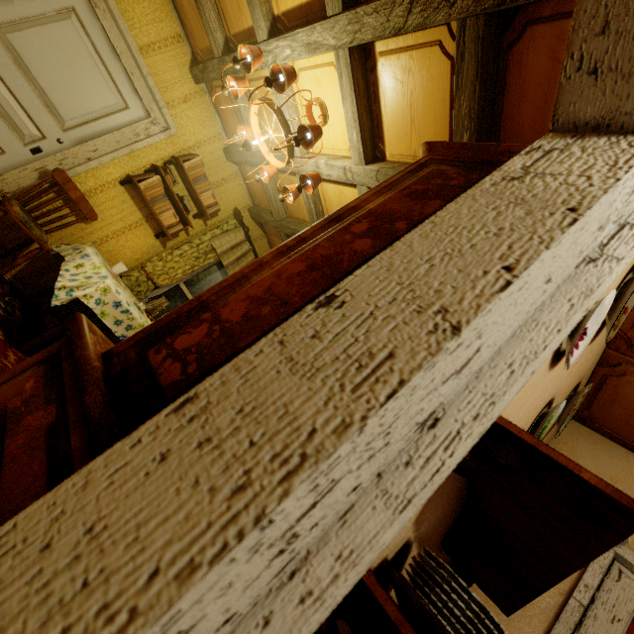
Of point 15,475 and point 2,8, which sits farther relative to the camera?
point 2,8

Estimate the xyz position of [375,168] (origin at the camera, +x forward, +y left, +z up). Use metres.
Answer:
(2.26, -0.42, 1.05)

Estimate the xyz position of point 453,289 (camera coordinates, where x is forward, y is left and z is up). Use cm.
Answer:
(48, -21, 4)

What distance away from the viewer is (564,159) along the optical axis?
683 mm

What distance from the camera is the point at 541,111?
1445 millimetres

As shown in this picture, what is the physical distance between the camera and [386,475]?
0.45 meters

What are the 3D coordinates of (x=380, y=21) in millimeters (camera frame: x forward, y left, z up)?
(1641, -331, 1530)

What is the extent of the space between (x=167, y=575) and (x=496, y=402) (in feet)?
1.57

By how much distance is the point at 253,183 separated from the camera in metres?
4.29

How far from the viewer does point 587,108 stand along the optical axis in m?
0.72

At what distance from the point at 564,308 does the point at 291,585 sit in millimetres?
628

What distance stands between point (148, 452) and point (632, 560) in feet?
8.54

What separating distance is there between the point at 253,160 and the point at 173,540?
12.9 ft

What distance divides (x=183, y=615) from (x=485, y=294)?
20.0 inches

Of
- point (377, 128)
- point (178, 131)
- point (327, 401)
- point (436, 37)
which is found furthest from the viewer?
point (178, 131)

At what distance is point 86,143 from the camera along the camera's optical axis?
10.8ft

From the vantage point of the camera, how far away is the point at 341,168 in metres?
2.54

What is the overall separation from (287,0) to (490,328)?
2.79m

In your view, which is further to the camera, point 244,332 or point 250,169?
point 250,169

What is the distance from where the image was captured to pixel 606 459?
2113 mm

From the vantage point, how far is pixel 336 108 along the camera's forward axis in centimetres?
238

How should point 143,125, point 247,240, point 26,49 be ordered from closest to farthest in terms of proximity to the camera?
point 26,49 < point 143,125 < point 247,240

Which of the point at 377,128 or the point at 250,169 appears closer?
the point at 377,128
